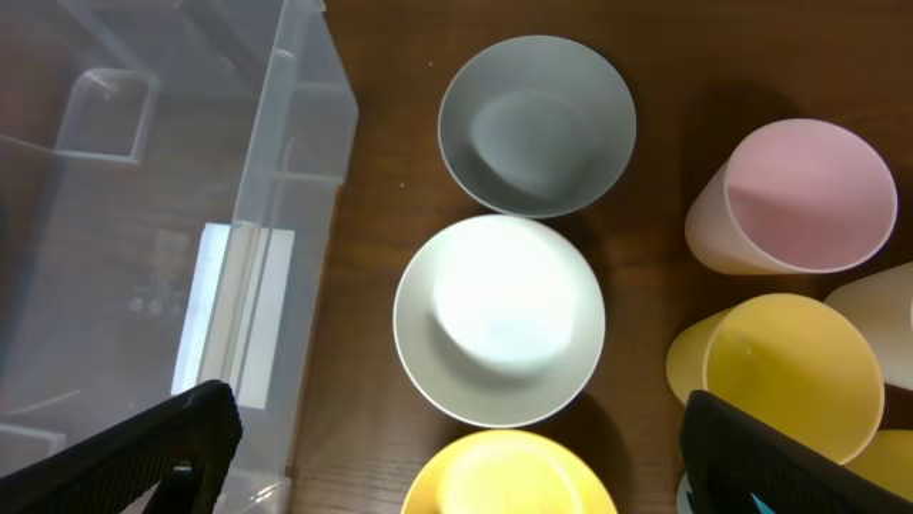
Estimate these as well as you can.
need distance the pink cup at (792,193) to the yellow bowl at (508,479)
A rough figure will do. Say it as you would aloud.
Twenty-four centimetres.

How wide must the gripper open to fit around the white bowl at (498,321)? A rough figure will do. Say it as you would aloud.
Twelve centimetres.

Can you tell how far the yellow bowl at (508,479) is from the camera? A rough figure will do. Say it as you would aloud.
Twenty-nine centimetres.

